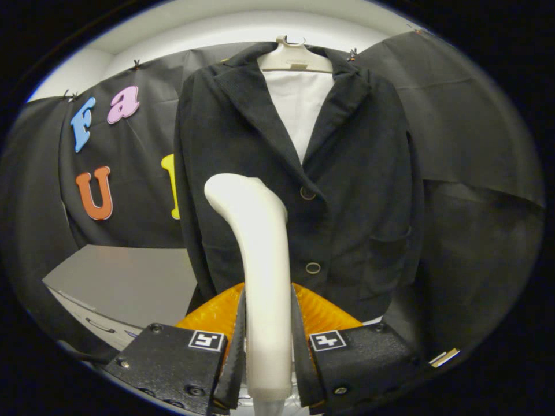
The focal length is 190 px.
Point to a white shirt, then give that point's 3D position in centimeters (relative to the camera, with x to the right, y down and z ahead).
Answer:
(299, 110), at (3.3, -16.7, 23.9)

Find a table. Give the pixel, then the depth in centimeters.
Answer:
[128,283], 27.2 centimeters

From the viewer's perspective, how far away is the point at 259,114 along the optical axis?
0.21 meters

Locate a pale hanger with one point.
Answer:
[295,58]

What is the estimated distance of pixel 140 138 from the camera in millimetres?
564

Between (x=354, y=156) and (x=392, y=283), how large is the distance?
0.27 meters

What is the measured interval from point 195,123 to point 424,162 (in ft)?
2.02

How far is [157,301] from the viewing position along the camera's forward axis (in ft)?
0.79

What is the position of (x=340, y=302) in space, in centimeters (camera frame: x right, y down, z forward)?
(11.2, 19.0, 27.6)

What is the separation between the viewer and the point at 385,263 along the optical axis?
267 mm

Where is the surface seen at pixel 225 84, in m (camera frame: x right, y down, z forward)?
(-0.073, -0.206, 0.201)

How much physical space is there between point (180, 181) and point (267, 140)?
0.16 meters

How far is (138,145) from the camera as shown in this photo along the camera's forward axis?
0.57 m

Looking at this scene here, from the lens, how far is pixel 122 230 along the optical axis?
65.0 cm

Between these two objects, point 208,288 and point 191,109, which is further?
point 208,288

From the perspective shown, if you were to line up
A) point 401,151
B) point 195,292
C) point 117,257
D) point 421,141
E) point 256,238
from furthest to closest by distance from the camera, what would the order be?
point 421,141 > point 117,257 > point 195,292 > point 401,151 > point 256,238

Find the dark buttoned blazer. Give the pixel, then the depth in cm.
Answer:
(359, 190), 25.3 cm

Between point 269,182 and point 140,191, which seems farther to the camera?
point 140,191

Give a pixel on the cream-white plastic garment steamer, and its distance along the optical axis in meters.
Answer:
[258, 254], 0.120 meters

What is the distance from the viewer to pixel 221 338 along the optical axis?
59 mm

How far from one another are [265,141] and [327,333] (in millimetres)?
235

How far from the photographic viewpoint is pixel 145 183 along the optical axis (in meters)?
0.62
